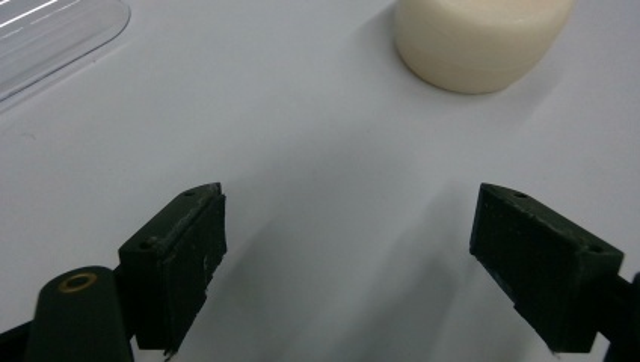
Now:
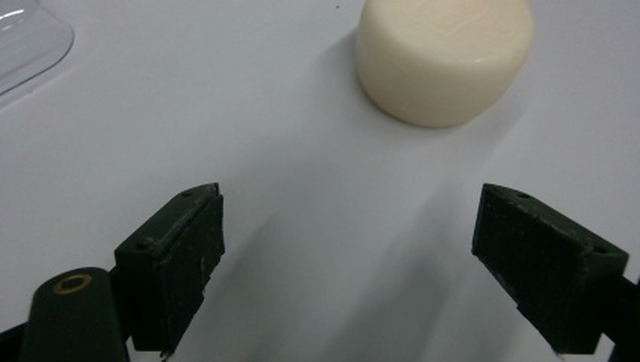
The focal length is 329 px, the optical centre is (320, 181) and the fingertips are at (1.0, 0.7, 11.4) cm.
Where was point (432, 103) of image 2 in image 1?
[470, 65]
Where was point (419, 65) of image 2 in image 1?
[461, 26]
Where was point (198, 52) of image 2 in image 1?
[244, 26]
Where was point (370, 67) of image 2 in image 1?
[410, 32]
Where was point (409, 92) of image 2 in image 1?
[449, 55]
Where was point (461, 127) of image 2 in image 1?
[496, 95]
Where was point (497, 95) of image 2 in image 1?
[536, 58]
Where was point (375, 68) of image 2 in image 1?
[416, 32]
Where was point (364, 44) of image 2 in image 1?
[404, 9]
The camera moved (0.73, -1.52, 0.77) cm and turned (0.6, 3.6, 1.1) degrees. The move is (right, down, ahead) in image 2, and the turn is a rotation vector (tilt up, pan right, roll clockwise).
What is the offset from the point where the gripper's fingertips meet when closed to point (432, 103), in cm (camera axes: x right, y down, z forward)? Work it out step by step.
Same point in image 1: (470, 65)
Lens distortion: small
With the camera's turn undone = (470, 65) rotated by (-0.6, -3.6, -1.1) degrees = (443, 69)
Disparity in y = 69 - 103 = -34 px
Pixels from centre = 69 - 181 = -112 px
Depth = (focal length * move down - pixels from centre * move ahead) / disparity = (329 * (-1.52) - (-112) * 0.77) / (-34) = (-500.08 - (-86.24)) / (-34) = -413.84 / (-34) = 12.2 cm
Right of the camera = (x - centre x) * depth / focal length = (432 - 320) * 12.2 / 329 = 4.2 cm
Down from the camera = (y - centre y) * depth / focal length = (103 - 181) * 12.2 / 329 = -2.9 cm
From the fingertips = (right, down, depth) - fingertips = (4.2, -2.9, 12.2) - (1.0, 0.7, 11.4) = (3.2, -3.6, 0.8) cm
Between the fingers? no
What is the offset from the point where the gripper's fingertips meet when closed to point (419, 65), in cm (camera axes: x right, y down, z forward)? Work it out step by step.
Same point in image 1: (461, 26)
Lens distortion: small
With the camera's turn undone = (461, 26) rotated by (-0.6, -3.6, -1.1) degrees = (434, 31)
Disparity in y = 31 - 65 = -34 px
Pixels from centre = 31 - 181 = -150 px
Depth = (focal length * move down - pixels from centre * move ahead) / disparity = (329 * (-1.52) - (-150) * 0.77) / (-34) = (-500.08 - (-115.5)) / (-34) = -384.58 / (-34) = 11.3 cm
Right of the camera = (x - centre x) * depth / focal length = (419 - 320) * 11.3 / 329 = 3.4 cm
Down from the camera = (y - centre y) * depth / focal length = (65 - 181) * 11.3 / 329 = -4.0 cm
From the fingertips = (right, down, depth) - fingertips = (3.4, -4.0, 11.3) - (1.0, 0.7, 11.4) = (2.4, -4.7, -0.1) cm
Between the fingers? no
